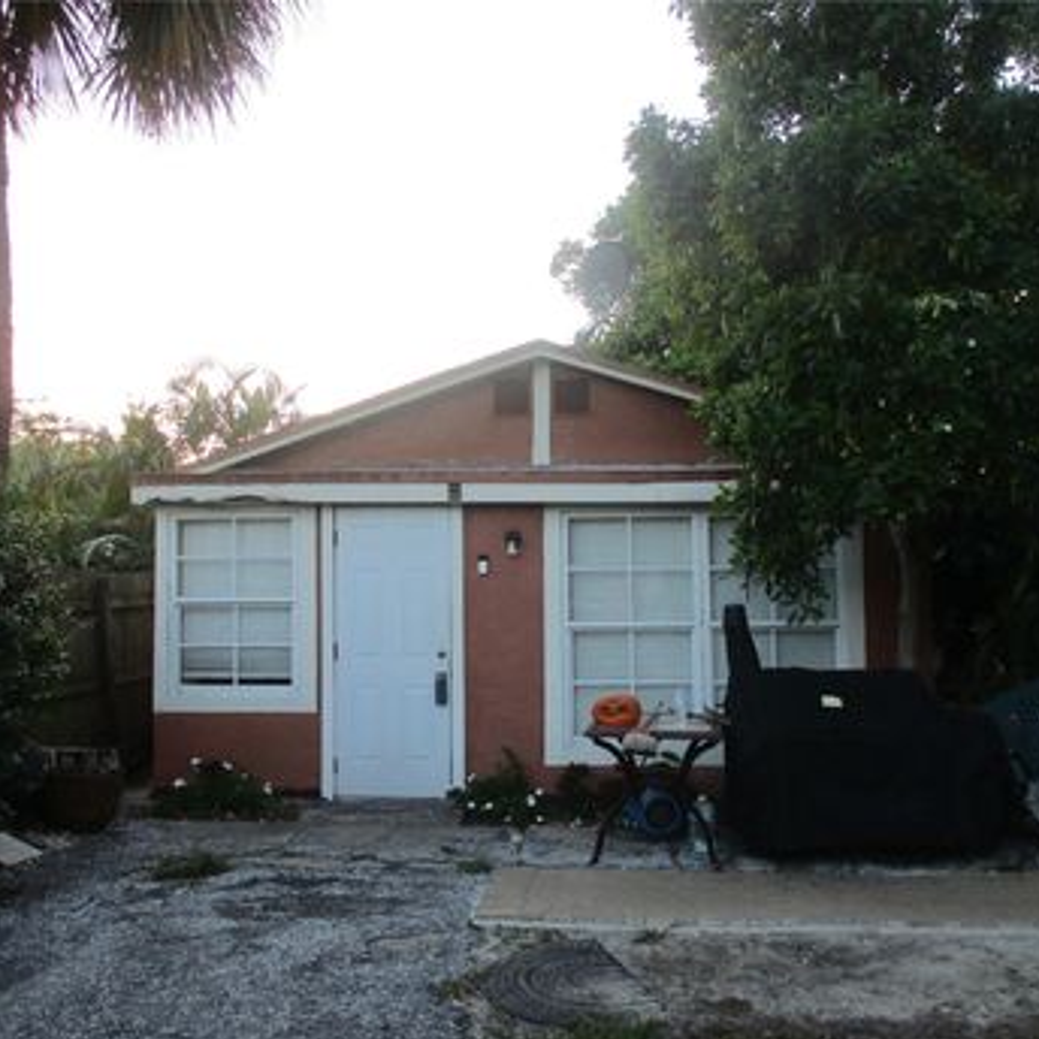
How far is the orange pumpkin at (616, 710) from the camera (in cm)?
719.5
